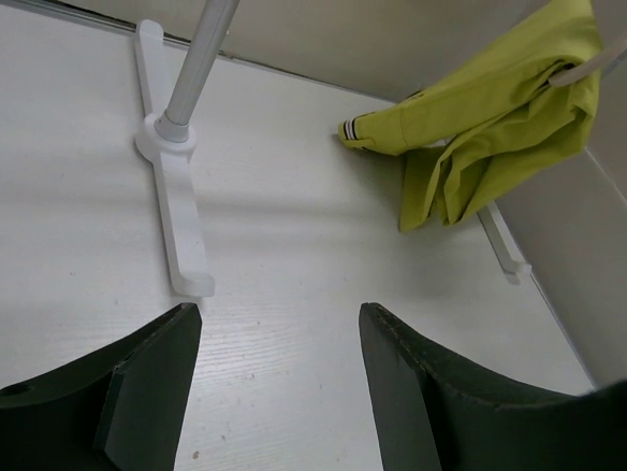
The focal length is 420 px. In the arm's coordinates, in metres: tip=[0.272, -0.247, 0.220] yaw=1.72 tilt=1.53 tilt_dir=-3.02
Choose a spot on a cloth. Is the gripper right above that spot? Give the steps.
Cloth: at (513, 124)
Spot straight below the gripper: (159, 441)
Gap right in the image: about 0.265 m
Gap up in the image: about 0.287 m
Image right, in the arm's axes = (cos(yaw), sin(yaw)) = (cos(1.72), sin(1.72)) = (-0.149, 0.989)
Image up, in the arm's axes = (-sin(yaw), cos(yaw)) = (-0.989, -0.149)
Move = gap right * image right + gap up * image up = 0.265 * (-0.149, 0.989) + 0.287 * (-0.989, -0.149) = (-0.323, 0.219) m
Goal = tip + move = (0.272, -0.247) + (-0.323, 0.219) = (-0.051, -0.028) m
Distance to move = sqrt((-0.323)^2 + 0.219^2) = 0.390 m
Lined up (within 0.02 m)? 0.390 >= 0.02, so no
